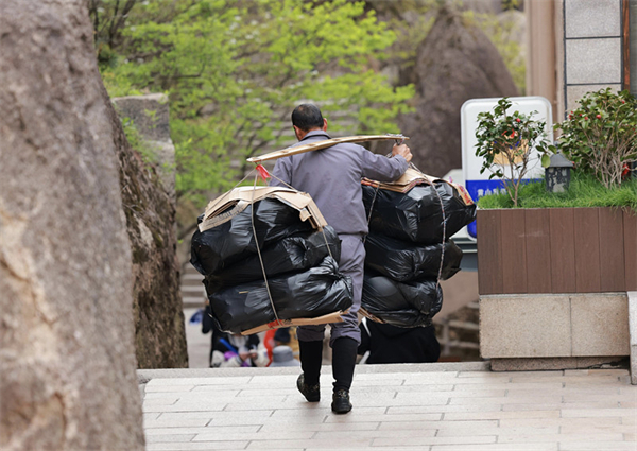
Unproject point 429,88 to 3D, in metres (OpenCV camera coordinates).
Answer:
(3.31, -4.08, 52.09)

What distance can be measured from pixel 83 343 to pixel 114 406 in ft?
0.85

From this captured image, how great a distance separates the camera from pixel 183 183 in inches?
1165

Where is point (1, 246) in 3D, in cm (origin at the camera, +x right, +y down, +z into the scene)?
(-84, 6, 463)

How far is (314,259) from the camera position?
9414 millimetres

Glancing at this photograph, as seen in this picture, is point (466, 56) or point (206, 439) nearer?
point (206, 439)

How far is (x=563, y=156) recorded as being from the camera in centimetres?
1238

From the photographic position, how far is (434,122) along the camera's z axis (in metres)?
50.7

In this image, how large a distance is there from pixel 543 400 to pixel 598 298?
1611 mm

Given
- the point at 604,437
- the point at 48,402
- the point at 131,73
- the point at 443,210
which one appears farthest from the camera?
the point at 131,73

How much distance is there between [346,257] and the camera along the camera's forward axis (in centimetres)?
1005

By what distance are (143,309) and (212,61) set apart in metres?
11.9

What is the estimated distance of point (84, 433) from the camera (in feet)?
15.3

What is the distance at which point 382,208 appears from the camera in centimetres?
1089

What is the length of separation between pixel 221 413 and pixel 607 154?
11.2 ft

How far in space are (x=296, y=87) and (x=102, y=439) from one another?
28.3 meters

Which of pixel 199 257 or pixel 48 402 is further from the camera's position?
pixel 199 257

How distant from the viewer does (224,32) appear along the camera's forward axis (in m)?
29.2

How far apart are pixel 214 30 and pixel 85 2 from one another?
23134 millimetres

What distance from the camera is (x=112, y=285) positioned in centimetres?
508

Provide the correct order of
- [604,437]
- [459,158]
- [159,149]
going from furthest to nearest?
[459,158], [159,149], [604,437]

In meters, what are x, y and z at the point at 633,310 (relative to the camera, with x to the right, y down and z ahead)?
(1.98, 0.53, 11.01)

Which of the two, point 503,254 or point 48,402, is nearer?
point 48,402
